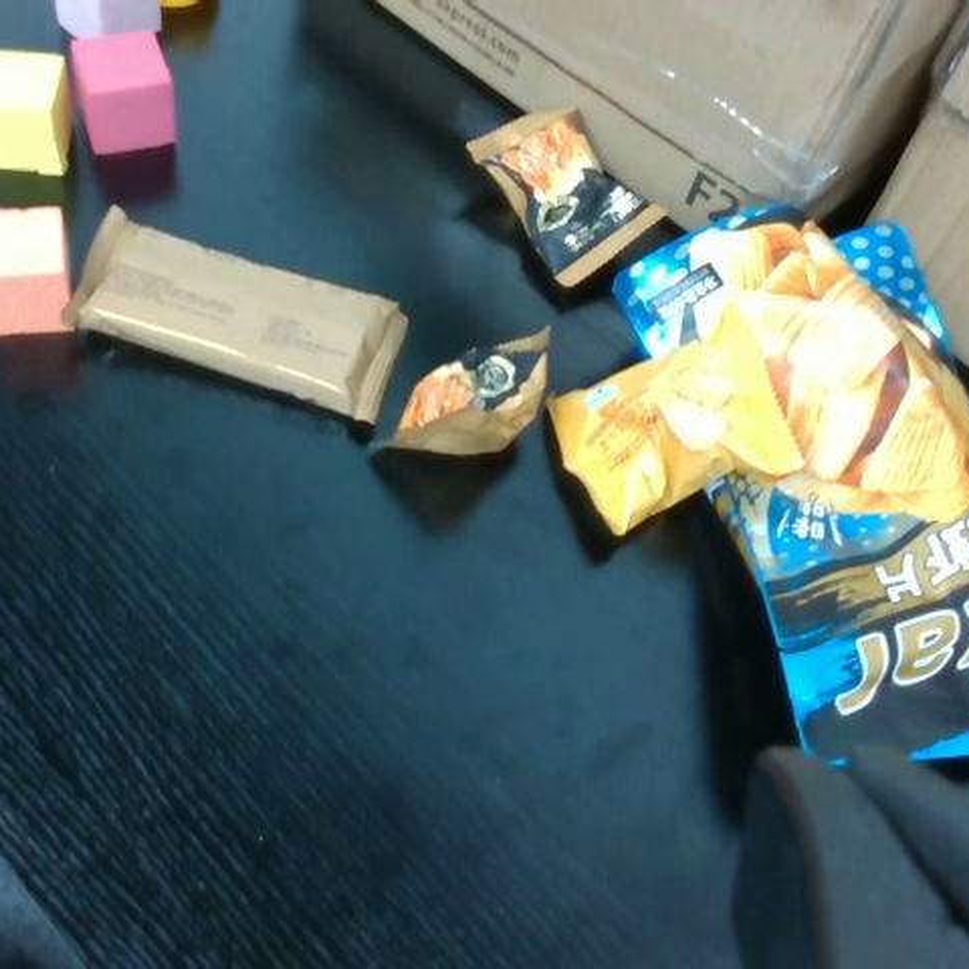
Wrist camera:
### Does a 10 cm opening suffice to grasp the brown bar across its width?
Yes

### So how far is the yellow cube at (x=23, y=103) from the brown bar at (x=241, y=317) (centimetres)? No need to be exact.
14

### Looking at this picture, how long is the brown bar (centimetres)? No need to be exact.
13

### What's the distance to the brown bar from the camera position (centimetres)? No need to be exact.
50

